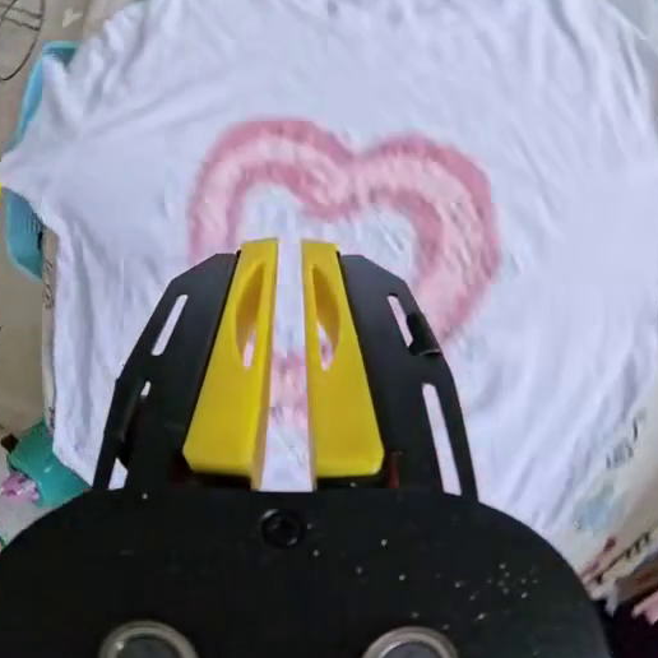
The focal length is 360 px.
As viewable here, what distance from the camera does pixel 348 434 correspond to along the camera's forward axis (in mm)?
70

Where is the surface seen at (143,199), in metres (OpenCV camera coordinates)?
(-0.247, -0.166, 0.415)

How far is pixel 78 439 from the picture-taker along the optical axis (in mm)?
602

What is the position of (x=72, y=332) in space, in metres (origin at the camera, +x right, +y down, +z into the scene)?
(-0.441, 0.024, 0.528)

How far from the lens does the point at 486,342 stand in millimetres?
406

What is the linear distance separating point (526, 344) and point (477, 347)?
0.06 m

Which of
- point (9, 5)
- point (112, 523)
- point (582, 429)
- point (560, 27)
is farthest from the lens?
point (9, 5)

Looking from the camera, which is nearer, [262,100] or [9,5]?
[262,100]

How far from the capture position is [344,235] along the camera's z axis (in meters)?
0.39

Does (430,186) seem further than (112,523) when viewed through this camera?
Yes

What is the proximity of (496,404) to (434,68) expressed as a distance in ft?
1.31

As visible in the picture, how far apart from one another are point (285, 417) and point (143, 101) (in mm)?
472

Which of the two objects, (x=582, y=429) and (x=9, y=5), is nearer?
(x=582, y=429)

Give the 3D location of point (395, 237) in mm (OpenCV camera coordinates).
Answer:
(74, -98, 382)

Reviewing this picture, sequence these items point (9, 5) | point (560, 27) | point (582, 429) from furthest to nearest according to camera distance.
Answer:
point (9, 5), point (582, 429), point (560, 27)

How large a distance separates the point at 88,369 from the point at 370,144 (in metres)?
0.57

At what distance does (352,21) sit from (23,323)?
185.7 cm

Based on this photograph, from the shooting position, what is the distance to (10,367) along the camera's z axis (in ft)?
4.92

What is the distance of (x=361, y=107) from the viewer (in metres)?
0.34

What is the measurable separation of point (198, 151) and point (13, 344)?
183.3cm

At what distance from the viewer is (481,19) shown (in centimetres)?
28.2

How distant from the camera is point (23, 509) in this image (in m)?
1.42

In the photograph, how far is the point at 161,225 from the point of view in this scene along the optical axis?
1.388 ft
